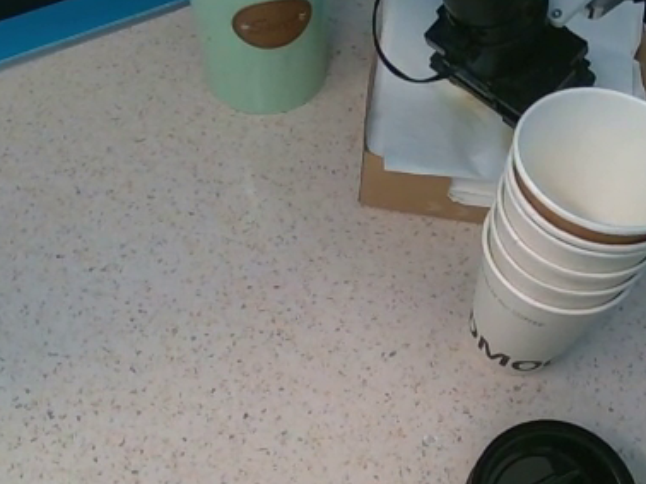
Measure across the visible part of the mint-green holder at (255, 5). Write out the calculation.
Real size ≈ 9.6 cm
Opposite edges: (191, 6), (323, 4)
Size in pixels = √((323 - 191)² + (6 - 4)²) = 132 px
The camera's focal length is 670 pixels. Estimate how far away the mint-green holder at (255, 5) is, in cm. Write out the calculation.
Depth = focal length × real size / size in pixels = 670 × 9.6 / 132 = 48.7 cm
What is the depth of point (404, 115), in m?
0.492
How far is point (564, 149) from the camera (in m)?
0.339
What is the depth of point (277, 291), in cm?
47.0
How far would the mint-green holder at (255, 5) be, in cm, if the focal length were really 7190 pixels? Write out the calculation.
Depth = focal length × real size / size in pixels = 7190 × 9.6 / 132 = 522.9 cm
